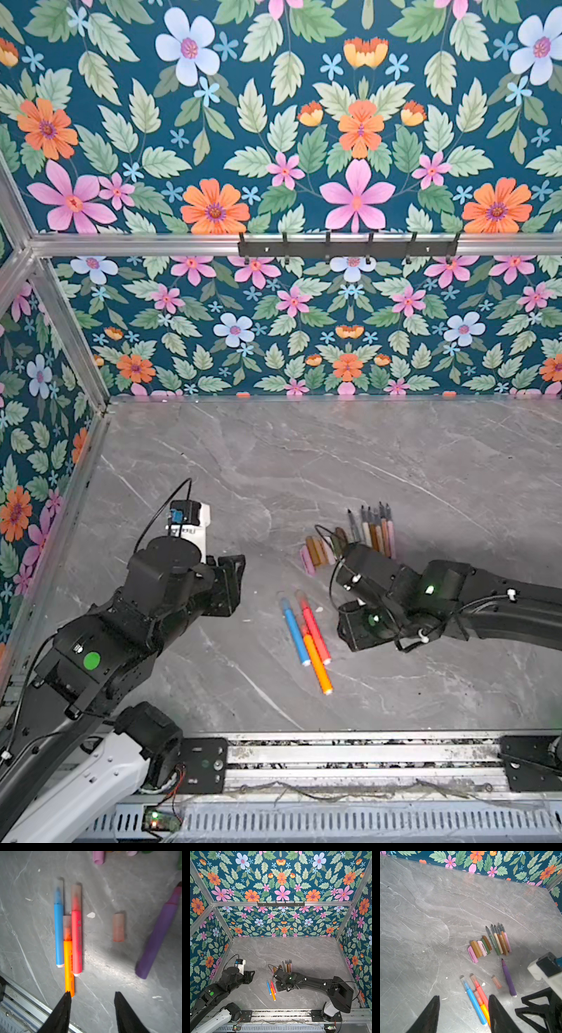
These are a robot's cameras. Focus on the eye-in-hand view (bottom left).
end effector approach distance the orange marker at (68, 964) ... 7.1cm
side offset from the gripper to the orange marker at (68, 964) ... Left by 3.5cm
lateral correction for the blue marker at (58, 932) ... Left
gripper tip distance to the red marker at (76, 939) ... 8.4cm
